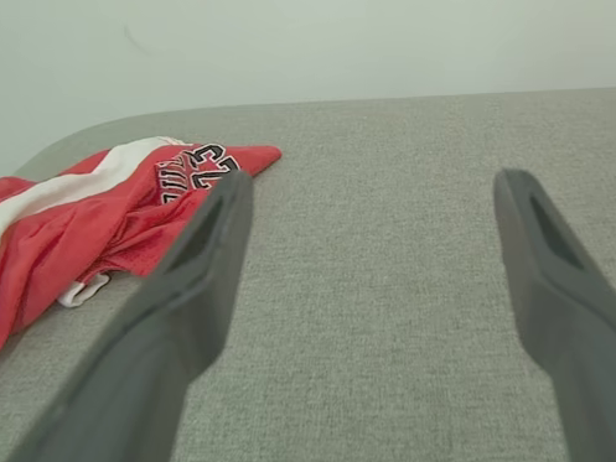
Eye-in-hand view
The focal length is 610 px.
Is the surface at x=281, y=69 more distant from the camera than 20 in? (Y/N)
Y
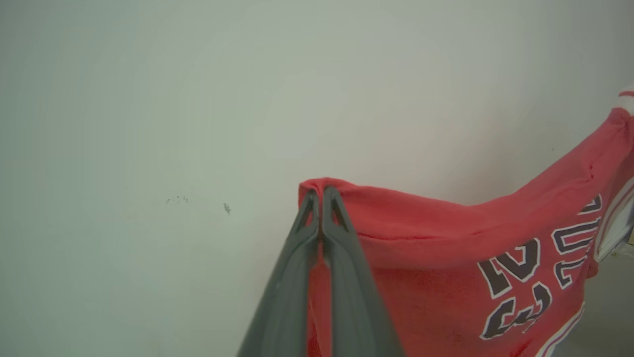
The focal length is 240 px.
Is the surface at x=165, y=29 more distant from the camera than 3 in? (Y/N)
Y
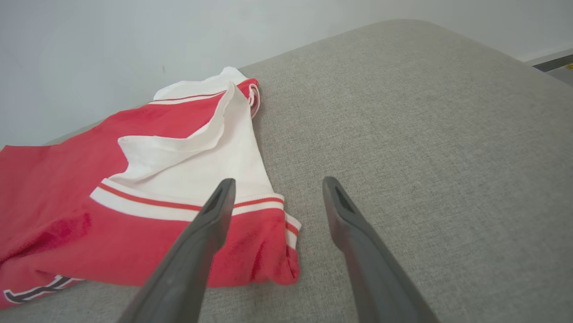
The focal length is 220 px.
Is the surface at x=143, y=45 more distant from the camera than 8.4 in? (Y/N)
Y
